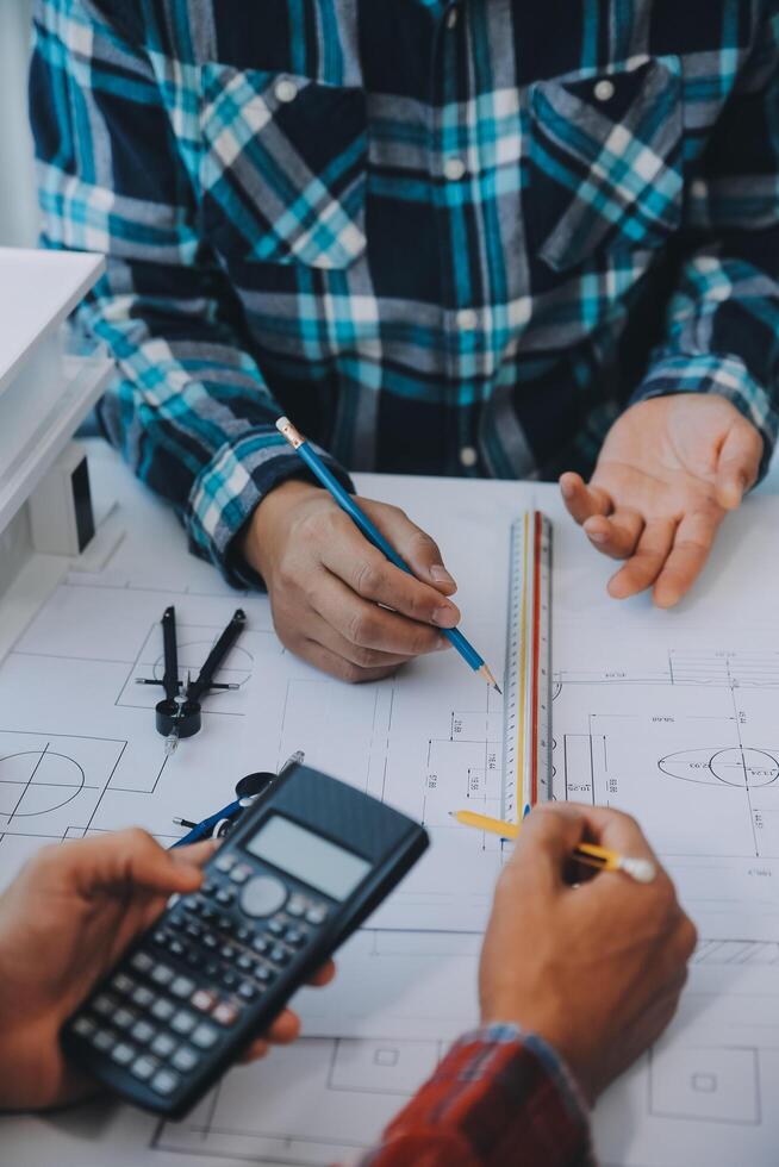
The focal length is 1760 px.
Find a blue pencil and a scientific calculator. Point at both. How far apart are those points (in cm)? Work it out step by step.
Blue pencil: pixel (374, 536), depth: about 90.9 cm
Scientific calculator: pixel (241, 941), depth: about 71.0 cm
Gap across the image: about 17.7 cm
Depth gap = 90.9 - 71.0 = 19.9 cm
Straight-line distance = sqrt(gap across the image^2 + depth gap^2) = sqrt(17.7^2 + 19.9^2) = 26.6 cm
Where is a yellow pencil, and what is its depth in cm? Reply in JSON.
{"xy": [580, 852], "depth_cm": 74.7}
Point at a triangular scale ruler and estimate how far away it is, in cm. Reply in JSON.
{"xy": [529, 668], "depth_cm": 90.9}
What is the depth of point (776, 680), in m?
0.91
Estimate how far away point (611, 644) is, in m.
0.94
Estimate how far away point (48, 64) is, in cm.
107.0
